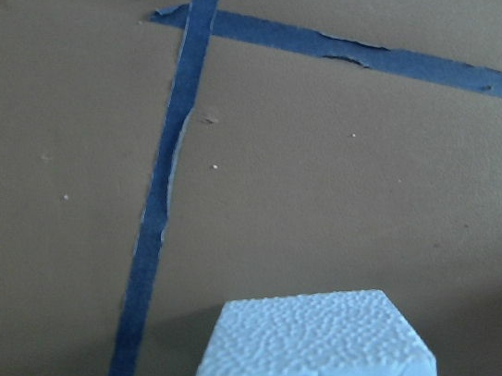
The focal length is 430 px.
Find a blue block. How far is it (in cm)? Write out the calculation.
Location: (348, 339)
Edges: (211, 339), (420, 339)
Apparent size = 420 - 211 = 209 px
Real size: about 6.0 cm
Distance = focal length * real size / apparent size = 430 * 6.0 / 209 = 12.3 cm
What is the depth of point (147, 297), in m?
0.162
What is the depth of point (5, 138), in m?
0.161
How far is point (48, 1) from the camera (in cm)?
16.1
